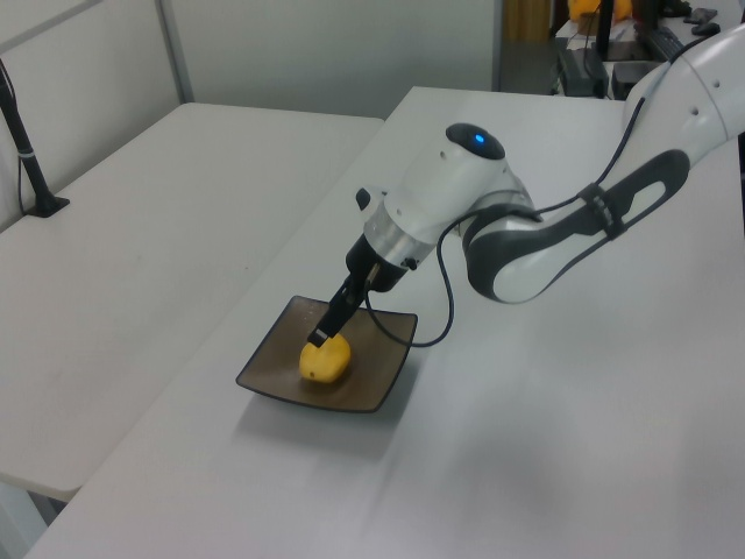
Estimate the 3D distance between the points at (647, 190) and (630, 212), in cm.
2.9
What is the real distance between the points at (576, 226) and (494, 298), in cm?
12.1
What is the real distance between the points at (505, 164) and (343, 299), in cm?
25.1
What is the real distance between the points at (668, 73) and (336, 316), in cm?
46.2
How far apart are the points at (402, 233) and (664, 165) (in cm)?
28.9
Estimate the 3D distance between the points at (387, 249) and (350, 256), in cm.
6.5
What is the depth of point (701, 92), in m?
0.73
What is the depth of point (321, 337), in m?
0.92
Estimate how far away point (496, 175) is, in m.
0.80
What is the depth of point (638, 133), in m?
0.75
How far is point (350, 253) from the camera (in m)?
0.89
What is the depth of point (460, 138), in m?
0.78
